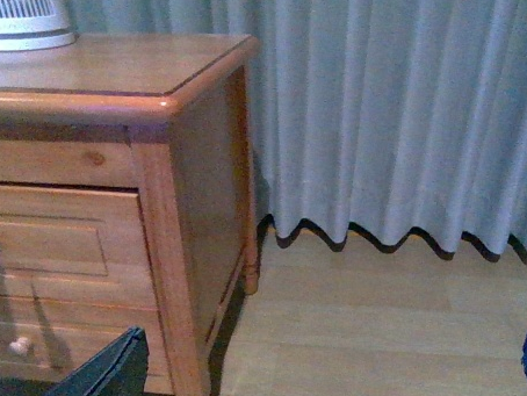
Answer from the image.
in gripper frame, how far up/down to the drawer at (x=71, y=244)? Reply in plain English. The gripper's vertical error to the drawer at (x=71, y=244), expressed in its own frame, is 17 centimeters down.
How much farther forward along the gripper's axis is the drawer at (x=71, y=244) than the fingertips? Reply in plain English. The axial distance from the jaws to the drawer at (x=71, y=244) is 33 centimeters.
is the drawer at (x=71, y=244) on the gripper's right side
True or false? False
